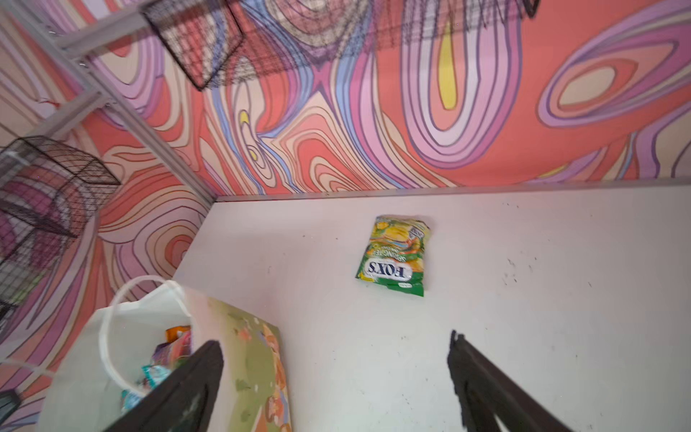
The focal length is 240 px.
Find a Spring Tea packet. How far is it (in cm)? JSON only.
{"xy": [392, 264], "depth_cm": 45.3}
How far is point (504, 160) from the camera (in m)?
0.50
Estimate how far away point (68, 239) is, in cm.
52.5
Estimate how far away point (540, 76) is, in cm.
38.0
